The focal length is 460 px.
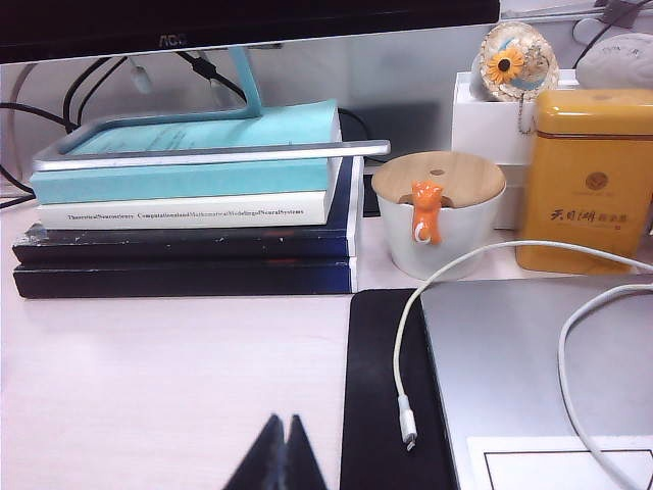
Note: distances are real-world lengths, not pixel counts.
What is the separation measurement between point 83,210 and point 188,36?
0.171 meters

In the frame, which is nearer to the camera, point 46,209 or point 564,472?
point 564,472

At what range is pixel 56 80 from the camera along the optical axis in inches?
22.35

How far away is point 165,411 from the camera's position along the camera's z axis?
0.289 metres

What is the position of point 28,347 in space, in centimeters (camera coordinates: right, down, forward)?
(-22.9, 7.8, 35.0)

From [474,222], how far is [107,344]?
288 mm

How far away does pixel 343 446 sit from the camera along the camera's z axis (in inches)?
10.08

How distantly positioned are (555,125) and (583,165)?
0.036 meters

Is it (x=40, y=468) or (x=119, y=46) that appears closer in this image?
(x=40, y=468)

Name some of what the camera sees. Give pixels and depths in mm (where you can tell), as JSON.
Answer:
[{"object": "black mat", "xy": [394, 407], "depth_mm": 274}, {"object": "white cable", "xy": [409, 423]}, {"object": "yellow tin", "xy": [586, 178], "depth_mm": 337}, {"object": "white cup", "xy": [443, 217], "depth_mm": 338}, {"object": "laptop", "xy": [540, 377], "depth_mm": 260}]

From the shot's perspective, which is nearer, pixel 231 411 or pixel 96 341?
pixel 231 411

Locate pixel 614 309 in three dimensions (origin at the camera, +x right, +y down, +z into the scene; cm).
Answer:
(18.2, 4.3, 30.0)

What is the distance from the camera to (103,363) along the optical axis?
329mm

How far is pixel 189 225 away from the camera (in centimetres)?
39.2

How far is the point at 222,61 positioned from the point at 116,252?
24.1cm

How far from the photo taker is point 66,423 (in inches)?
11.28

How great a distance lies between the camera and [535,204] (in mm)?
361

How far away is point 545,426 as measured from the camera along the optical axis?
0.233 m
